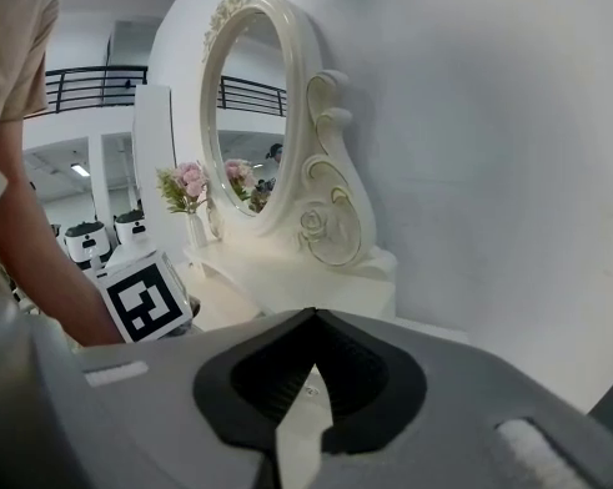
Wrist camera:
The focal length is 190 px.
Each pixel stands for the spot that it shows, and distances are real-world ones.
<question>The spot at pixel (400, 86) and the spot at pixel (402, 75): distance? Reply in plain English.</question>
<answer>The spot at pixel (400, 86) and the spot at pixel (402, 75) sit about 1.7 centimeters from each other.</answer>
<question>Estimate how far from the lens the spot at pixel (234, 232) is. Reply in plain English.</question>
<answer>The range from the camera to the spot at pixel (234, 232) is 58.4 centimeters.</answer>
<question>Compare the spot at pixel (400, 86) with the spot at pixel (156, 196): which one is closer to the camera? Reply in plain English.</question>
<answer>Between the spot at pixel (400, 86) and the spot at pixel (156, 196), the one that comes first in depth is the spot at pixel (400, 86).</answer>
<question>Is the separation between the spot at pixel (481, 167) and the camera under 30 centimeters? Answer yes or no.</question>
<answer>Yes.</answer>
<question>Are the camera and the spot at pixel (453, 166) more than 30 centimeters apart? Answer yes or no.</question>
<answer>No.</answer>
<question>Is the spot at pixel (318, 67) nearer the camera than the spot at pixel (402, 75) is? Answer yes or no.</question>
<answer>No.</answer>
